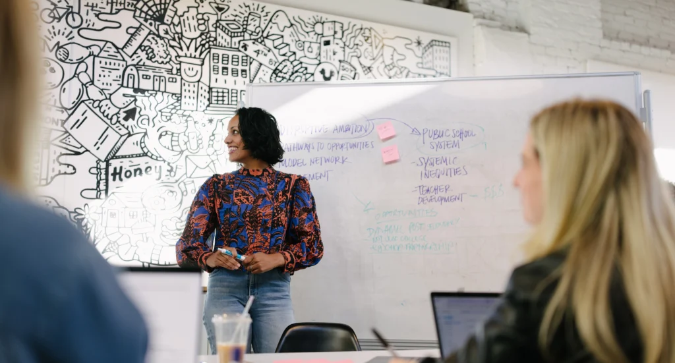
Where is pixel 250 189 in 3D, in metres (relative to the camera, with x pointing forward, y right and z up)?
(2.60, -0.38, -0.03)

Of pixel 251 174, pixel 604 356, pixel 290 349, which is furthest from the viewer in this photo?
pixel 251 174

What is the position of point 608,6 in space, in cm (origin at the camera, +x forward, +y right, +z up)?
(462, 212, 137)

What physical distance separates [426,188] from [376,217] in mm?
289

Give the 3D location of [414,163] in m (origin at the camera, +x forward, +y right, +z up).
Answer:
(3.01, 0.39, 0.09)

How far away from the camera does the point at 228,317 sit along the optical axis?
1.23 metres

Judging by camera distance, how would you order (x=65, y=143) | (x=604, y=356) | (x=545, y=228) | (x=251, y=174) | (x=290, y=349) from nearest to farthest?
(x=604, y=356) → (x=545, y=228) → (x=290, y=349) → (x=251, y=174) → (x=65, y=143)

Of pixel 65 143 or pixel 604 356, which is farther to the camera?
pixel 65 143

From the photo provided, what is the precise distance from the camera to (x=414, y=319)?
2896mm

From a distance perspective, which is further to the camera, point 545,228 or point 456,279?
point 456,279

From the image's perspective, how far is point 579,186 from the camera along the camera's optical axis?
3.09 ft

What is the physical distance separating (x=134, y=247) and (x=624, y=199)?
282cm

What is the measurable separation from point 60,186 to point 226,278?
1274 mm

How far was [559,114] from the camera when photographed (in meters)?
1.01

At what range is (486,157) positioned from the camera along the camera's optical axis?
2.98 meters

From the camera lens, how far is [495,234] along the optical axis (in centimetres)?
293

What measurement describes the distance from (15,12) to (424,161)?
2.62 metres

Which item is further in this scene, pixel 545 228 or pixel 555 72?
pixel 555 72

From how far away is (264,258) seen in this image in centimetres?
244

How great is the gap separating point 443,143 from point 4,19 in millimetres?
2667

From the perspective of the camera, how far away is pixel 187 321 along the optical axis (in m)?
1.14

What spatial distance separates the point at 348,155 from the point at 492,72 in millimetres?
1590

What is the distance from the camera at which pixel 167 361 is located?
1.12 metres
